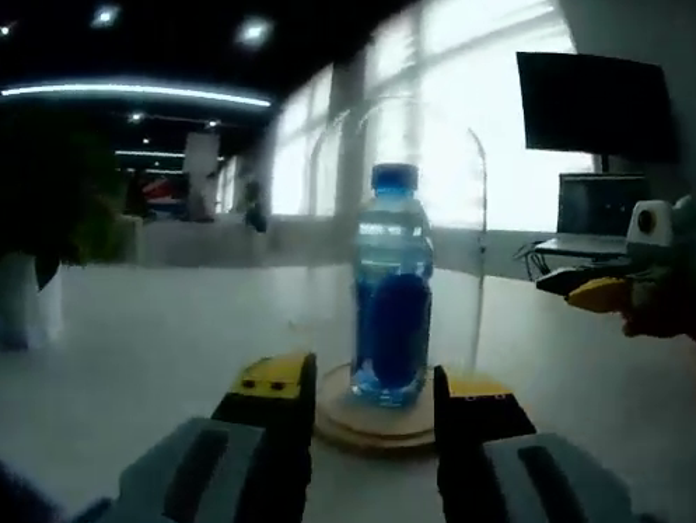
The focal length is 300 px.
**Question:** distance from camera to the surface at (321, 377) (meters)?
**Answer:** 0.301

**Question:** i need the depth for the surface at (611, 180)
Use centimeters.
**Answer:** 70.6

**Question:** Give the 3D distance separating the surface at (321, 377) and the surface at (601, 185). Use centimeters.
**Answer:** 109.2

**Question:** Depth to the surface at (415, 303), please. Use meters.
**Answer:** 0.230

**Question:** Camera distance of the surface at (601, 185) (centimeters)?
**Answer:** 74.2

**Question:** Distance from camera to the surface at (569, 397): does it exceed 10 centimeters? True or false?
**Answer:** True.

